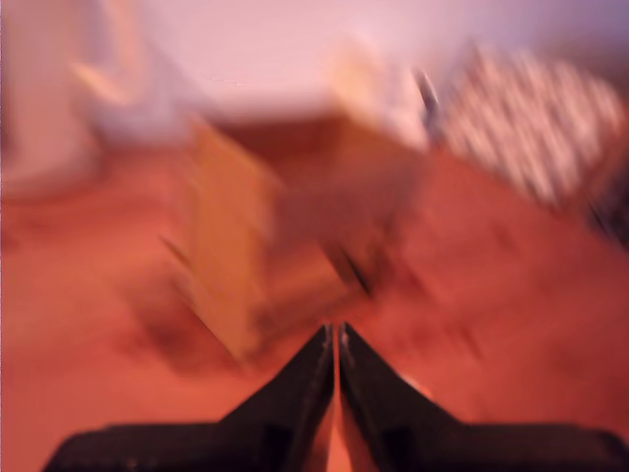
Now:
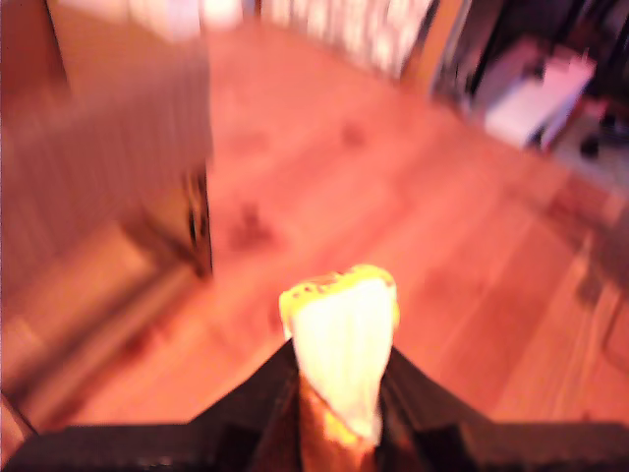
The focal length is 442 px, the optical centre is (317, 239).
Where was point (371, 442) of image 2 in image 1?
moved
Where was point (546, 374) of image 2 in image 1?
out of view
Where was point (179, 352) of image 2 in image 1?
hidden
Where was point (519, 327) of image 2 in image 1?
out of view
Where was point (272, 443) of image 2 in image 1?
on the gripper
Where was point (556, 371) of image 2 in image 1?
out of view
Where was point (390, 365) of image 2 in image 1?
on the gripper
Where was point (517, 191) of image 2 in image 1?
out of view
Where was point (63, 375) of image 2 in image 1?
[273, 327]
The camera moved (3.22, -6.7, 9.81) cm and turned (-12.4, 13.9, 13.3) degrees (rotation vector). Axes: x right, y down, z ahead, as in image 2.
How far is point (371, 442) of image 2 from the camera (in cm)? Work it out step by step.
Match in image 1: it moved, so can't triangulate
Estimated depth ≈ 8.9 cm
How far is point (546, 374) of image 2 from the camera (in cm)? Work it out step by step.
Match in image 1: out of view, so can't triangulate
Estimated depth ≈ 32.2 cm
